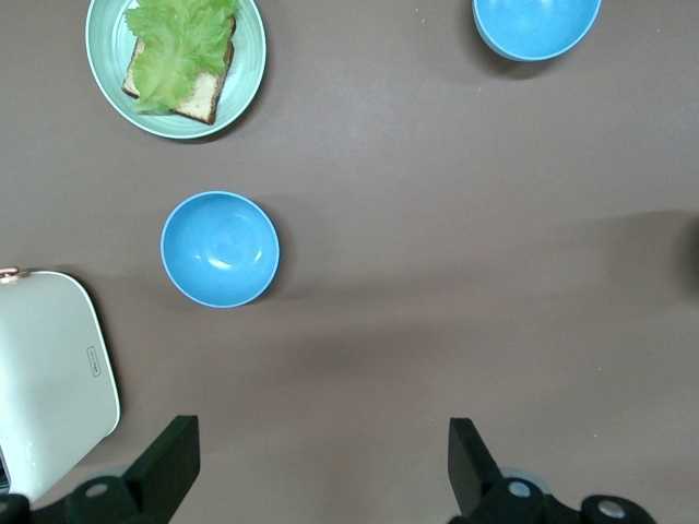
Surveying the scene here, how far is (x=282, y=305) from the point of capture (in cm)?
54.8

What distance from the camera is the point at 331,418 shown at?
57.6cm

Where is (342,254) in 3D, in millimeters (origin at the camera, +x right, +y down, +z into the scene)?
(-13, -15, 536)

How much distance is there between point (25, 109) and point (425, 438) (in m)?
0.655

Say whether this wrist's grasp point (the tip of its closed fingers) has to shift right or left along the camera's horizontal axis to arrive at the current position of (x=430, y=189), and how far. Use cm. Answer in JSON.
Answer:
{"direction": "right", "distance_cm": 10.6}

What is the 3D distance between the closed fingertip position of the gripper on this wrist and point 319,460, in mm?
473

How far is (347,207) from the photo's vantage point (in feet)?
1.724

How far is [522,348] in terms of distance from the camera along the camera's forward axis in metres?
0.559

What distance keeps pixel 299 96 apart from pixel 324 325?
0.285 metres

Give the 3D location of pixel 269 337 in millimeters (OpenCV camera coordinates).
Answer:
(-110, 93, 556)

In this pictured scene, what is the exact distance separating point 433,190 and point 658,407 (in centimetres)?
43.3

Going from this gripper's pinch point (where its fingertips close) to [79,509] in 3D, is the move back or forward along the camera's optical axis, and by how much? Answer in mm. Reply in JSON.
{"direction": "back", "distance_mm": 68}

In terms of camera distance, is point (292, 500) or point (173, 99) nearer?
point (173, 99)

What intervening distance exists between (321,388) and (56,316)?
12.84 inches

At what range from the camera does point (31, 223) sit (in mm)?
527

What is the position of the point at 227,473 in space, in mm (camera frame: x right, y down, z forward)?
(-176, 291, 592)

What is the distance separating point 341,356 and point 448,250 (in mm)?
196

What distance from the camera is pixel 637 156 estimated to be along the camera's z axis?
1.689 feet

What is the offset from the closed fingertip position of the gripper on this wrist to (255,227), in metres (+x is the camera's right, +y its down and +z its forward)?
(-0.108, -0.109, 0.347)

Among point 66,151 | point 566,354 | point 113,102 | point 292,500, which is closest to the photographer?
point 113,102

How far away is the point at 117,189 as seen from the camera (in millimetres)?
521

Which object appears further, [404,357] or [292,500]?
[292,500]

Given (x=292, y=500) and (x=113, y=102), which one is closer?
(x=113, y=102)

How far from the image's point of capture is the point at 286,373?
56.4 cm

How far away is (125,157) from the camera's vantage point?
1.685 ft

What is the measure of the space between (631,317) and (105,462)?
0.745m

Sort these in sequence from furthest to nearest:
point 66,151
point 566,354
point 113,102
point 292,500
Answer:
1. point 292,500
2. point 566,354
3. point 66,151
4. point 113,102
